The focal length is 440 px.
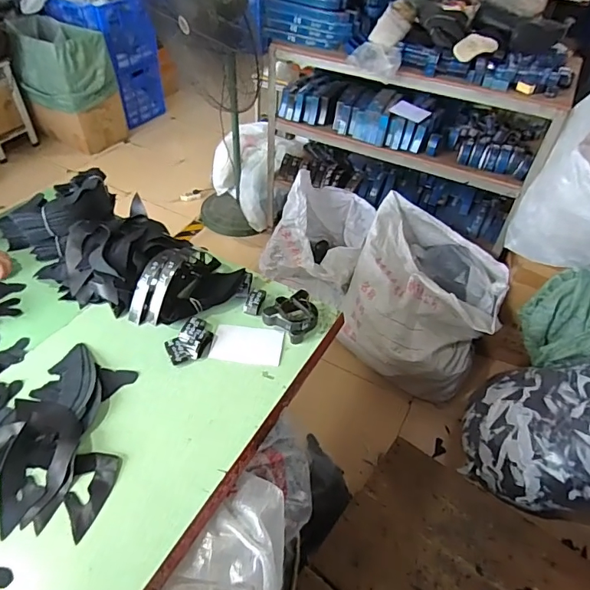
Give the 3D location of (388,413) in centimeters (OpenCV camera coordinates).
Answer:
(36.3, 46.2, 171.2)

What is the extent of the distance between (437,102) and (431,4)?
32.1cm

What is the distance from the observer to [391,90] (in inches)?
66.76

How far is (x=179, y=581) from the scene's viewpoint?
0.694 meters

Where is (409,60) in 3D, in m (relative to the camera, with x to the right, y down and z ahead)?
(0.377, -0.773, 1.443)

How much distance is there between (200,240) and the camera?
2365 mm

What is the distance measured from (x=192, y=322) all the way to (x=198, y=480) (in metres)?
0.349

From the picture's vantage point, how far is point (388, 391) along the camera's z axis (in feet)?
5.788

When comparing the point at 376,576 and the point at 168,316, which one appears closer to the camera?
the point at 168,316

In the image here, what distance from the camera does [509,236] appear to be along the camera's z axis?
1.496m

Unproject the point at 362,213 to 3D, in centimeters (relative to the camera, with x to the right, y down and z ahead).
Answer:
(29.1, -35.1, 188.5)

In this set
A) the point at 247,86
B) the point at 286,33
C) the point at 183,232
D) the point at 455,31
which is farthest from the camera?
the point at 183,232

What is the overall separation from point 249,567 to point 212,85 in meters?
1.936

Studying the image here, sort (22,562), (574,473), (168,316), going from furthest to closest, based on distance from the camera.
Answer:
(574,473) → (168,316) → (22,562)

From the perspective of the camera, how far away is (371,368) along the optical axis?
176.3cm

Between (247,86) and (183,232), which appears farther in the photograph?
(183,232)

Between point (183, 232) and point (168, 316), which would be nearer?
point (168, 316)

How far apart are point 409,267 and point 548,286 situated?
0.465m

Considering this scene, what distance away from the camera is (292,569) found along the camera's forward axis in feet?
3.060

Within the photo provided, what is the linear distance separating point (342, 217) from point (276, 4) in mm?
820

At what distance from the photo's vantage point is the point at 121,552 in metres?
0.678

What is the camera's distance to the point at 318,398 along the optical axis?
1806mm

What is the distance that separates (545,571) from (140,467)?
1.167m
